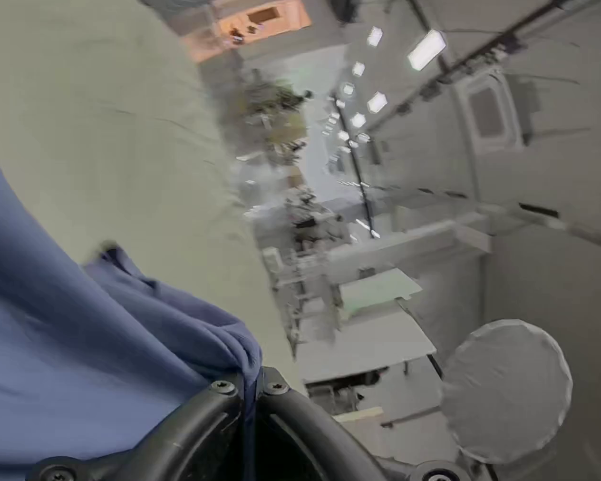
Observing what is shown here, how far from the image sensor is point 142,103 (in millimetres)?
411

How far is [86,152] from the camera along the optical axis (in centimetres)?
25.0

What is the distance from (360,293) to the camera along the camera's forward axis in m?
4.525

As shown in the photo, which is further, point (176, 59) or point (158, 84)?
point (176, 59)

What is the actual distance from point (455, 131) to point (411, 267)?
3747 millimetres

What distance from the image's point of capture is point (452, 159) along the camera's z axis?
6.682 m

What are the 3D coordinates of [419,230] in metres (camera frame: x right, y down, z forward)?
(3.102, -0.286, 6.681)

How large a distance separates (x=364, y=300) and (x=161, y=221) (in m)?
4.179

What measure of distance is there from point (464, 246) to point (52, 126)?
764.6cm

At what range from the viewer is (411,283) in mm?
4394

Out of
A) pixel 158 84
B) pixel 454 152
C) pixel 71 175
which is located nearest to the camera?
pixel 71 175

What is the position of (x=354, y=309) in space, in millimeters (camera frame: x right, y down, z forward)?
(853, 1043, 4077)

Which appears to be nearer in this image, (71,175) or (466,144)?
(71,175)

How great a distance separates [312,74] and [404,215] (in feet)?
15.813

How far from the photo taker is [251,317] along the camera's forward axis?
2.456ft

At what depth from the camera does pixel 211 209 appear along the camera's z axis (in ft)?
2.128

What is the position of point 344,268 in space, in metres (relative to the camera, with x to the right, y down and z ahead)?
(1.043, 0.650, 6.335)

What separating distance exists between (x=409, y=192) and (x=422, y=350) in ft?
20.373

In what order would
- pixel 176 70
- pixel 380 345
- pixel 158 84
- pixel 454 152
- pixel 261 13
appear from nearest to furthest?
pixel 158 84, pixel 176 70, pixel 380 345, pixel 261 13, pixel 454 152

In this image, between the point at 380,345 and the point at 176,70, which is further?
the point at 380,345

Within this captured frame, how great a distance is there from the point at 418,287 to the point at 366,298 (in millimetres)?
889

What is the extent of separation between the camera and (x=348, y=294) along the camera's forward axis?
4561 mm

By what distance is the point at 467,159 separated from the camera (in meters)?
6.026
